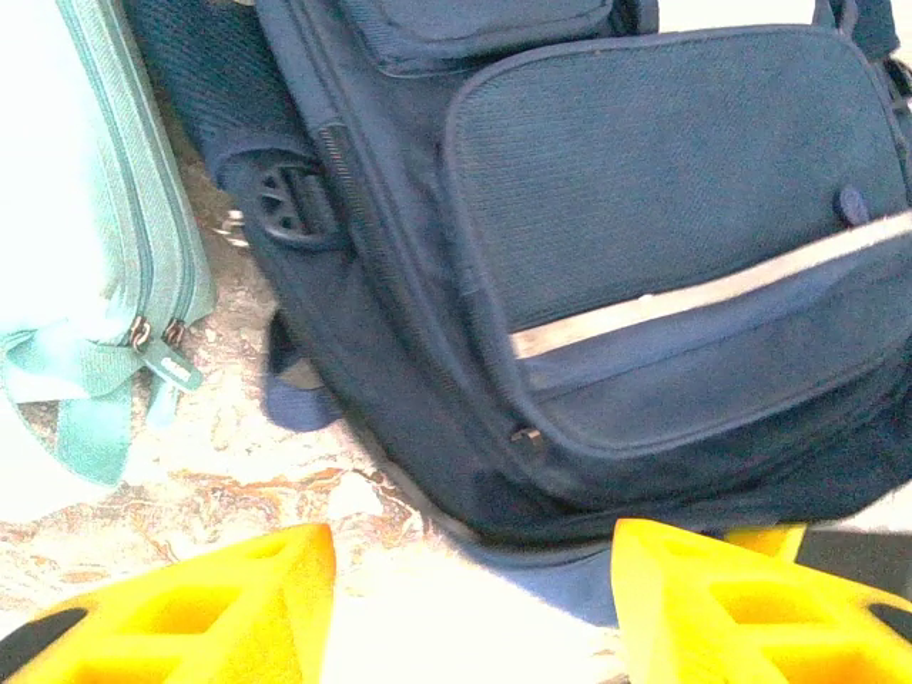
As a diptych made by cutting this image in two, which panel shows the teal zip pouch @ column 86, row 242, left or right? Left
In the camera image, if the gripper moves a little to the left, is it moving away from or toward the teal zip pouch @ column 86, row 242? Toward
